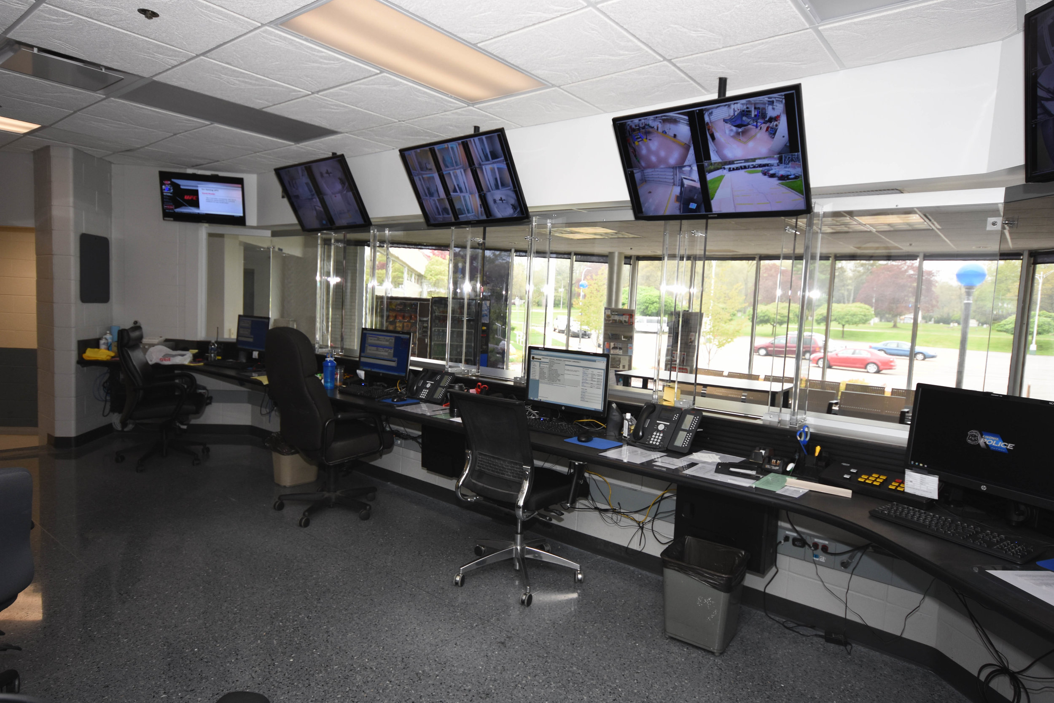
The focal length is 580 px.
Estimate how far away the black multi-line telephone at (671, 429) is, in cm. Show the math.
Edge pixels: (639, 415), (699, 422)
Actual span across the view ≈ 33.6 cm
Span in pixels = √((699 - 639)² + (422 - 415)²) = 60 px
Distance from the camera = focal length · actual span / span in pixels = 580 · 33.6 / 60 = 324.8 cm
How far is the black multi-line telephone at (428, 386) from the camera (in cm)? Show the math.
Edge pixels: (409, 388), (447, 399)
Actual span across the view ≈ 29.8 cm
Span in pixels = √((447 - 409)² + (399 - 388)²) = 40 px
Distance from the camera = focal length · actual span / span in pixels = 580 · 29.8 / 40 = 432.1 cm
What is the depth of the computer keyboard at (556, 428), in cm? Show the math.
Edge pixels: (527, 418), (585, 430)
Actual span across the view ≈ 35.0 cm
Span in pixels = √((585 - 527)² + (430 - 418)²) = 59 px
Distance from the camera = focal length · actual span / span in pixels = 580 · 35.0 / 59 = 344.1 cm
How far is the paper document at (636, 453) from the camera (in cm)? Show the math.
Edge pixels: (599, 454), (664, 454)
Actual span across the view ≈ 34.1 cm
Span in pixels = 664 - 599 = 65 px
Distance from the camera = focal length · actual span / span in pixels = 580 · 34.1 / 65 = 304.3 cm
